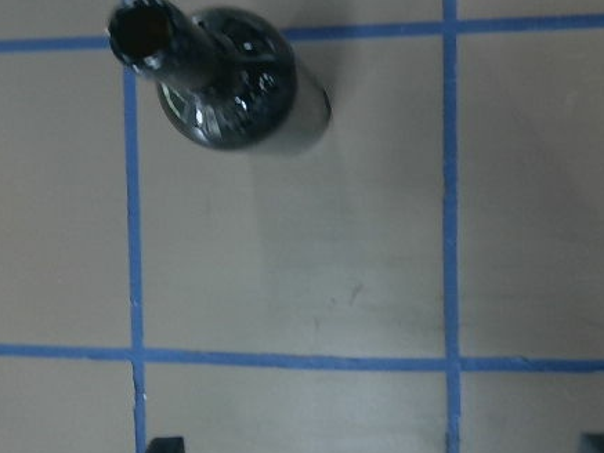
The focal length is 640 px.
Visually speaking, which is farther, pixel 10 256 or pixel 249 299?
pixel 10 256

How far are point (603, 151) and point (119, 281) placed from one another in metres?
0.37

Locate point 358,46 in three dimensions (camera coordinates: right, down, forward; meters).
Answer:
(0.041, -0.131, 0.461)

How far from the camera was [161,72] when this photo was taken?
23.4 centimetres

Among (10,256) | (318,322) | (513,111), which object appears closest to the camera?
(513,111)

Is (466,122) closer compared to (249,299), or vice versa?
(466,122)

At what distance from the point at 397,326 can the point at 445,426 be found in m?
0.08

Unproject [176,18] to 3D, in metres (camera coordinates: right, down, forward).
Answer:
(-0.044, -0.074, 0.227)

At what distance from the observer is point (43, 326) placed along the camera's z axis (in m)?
0.52

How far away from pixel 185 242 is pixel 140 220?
4.0 centimetres

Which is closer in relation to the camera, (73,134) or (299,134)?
(299,134)

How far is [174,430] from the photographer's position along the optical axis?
0.51 meters

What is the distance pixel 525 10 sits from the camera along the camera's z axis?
43.8 centimetres

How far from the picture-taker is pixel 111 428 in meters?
0.52

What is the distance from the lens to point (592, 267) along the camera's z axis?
44.3 centimetres

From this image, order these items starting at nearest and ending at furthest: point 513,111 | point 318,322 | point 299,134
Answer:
point 299,134 < point 513,111 < point 318,322

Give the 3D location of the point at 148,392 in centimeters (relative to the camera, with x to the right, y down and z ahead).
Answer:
(-12.0, 13.1, 50.9)

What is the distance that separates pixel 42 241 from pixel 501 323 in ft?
1.18

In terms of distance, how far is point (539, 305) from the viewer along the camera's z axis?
1.480 feet

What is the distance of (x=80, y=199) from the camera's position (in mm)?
508

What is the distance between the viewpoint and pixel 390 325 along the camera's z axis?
47.1 centimetres

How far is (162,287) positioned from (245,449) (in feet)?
0.46

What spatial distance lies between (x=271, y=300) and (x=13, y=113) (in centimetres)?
25.3
